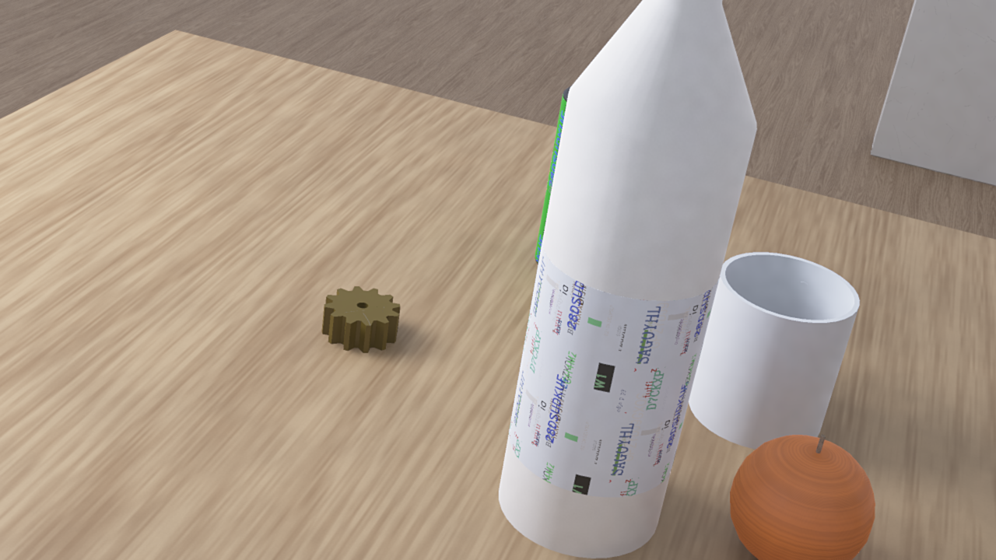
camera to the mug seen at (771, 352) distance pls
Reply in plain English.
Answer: It's roughly 770 millimetres from the lens.
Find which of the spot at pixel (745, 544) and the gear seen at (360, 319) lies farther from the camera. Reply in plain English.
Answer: The gear seen at (360, 319) is the farther one.
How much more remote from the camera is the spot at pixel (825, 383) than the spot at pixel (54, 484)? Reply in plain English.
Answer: It's 105 millimetres farther away.
